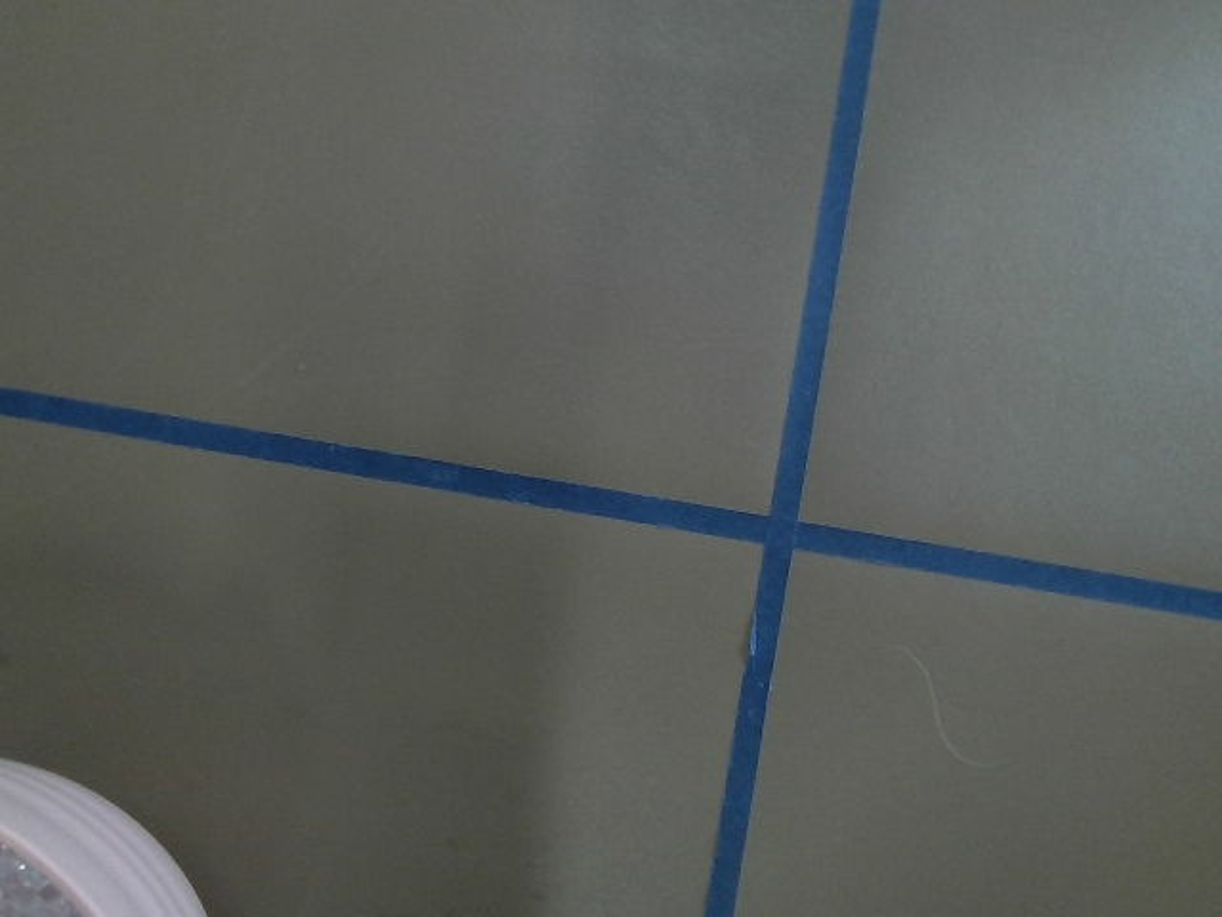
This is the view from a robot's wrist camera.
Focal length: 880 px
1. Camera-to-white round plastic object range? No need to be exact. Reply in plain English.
9 inches, roughly.
